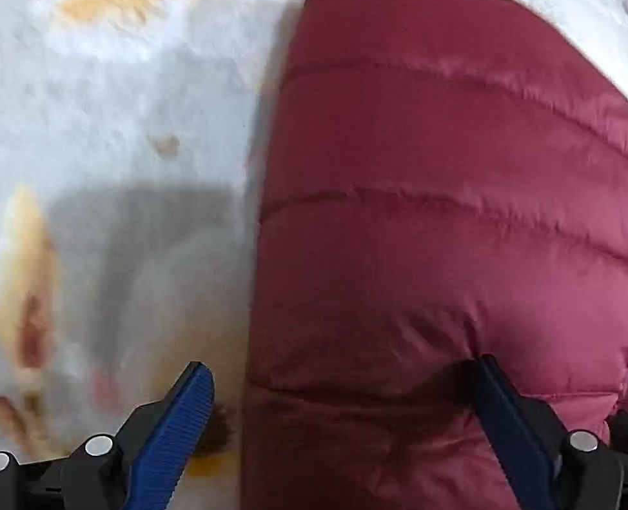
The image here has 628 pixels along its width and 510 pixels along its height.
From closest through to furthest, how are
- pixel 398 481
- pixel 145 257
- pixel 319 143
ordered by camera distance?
1. pixel 398 481
2. pixel 319 143
3. pixel 145 257

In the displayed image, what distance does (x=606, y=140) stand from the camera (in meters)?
0.131

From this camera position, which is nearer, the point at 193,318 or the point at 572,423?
the point at 572,423

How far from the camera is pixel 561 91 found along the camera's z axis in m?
0.130

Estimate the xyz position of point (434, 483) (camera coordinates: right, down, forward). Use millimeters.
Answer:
(36, 71, 103)

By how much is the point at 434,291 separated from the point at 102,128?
166mm

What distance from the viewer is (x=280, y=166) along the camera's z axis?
0.477 feet

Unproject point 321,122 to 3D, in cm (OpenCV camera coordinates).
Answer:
(0.2, -4.8, 13.7)

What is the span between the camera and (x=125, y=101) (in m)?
0.172

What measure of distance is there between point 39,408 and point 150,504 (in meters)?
0.106

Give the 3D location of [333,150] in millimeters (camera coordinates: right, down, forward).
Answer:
(6, -36, 131)

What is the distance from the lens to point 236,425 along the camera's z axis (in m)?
0.158

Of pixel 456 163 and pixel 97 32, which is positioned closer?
pixel 456 163

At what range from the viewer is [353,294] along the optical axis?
0.382 feet

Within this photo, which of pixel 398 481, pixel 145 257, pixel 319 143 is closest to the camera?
pixel 398 481

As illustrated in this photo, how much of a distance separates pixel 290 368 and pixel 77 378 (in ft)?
0.317

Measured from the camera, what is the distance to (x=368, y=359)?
11.3cm

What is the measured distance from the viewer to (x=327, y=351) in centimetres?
11.7

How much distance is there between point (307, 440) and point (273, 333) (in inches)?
1.47

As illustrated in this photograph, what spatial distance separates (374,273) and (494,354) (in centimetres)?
4.7

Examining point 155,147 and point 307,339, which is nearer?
point 307,339

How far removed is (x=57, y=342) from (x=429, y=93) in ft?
0.588

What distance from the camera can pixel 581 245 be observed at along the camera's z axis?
0.120m
